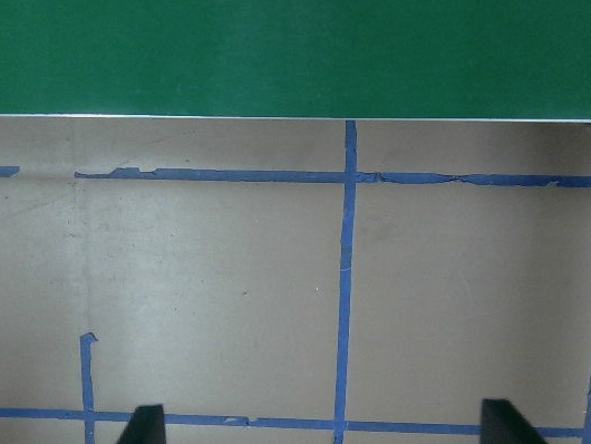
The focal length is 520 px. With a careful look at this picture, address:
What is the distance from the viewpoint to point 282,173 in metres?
0.47

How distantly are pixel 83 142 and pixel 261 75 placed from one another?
190 millimetres

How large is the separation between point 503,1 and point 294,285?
0.28 metres

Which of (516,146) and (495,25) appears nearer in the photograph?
(495,25)

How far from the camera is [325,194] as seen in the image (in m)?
0.47

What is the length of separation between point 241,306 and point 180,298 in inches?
2.31

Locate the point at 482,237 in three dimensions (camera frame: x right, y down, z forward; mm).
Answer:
(170, 14, 473)

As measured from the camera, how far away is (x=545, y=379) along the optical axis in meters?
0.49

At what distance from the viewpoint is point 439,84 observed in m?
0.38

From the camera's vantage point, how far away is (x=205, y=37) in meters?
0.38

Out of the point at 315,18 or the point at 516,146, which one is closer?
the point at 315,18

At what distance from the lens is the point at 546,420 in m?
0.50

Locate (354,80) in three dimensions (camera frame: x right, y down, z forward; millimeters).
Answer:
(43, -103, 380)

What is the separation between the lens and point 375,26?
0.38 meters

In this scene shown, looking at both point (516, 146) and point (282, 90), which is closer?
point (282, 90)

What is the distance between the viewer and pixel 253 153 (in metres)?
0.46

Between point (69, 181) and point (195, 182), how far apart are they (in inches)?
4.58

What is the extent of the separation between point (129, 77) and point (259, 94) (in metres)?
0.10

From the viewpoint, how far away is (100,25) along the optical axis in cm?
37.5

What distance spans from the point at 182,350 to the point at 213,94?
0.821ft

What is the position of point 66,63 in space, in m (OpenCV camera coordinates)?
(-0.170, -0.118, 0.379)
